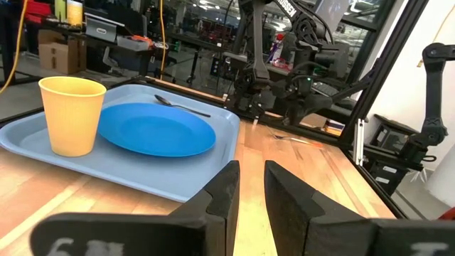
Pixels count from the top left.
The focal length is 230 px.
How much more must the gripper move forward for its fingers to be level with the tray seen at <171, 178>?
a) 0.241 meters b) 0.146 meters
a)
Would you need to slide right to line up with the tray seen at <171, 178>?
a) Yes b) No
b)
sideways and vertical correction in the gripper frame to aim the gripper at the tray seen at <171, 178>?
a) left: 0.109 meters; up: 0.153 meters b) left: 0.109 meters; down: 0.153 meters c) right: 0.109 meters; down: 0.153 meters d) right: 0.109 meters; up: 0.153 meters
b)
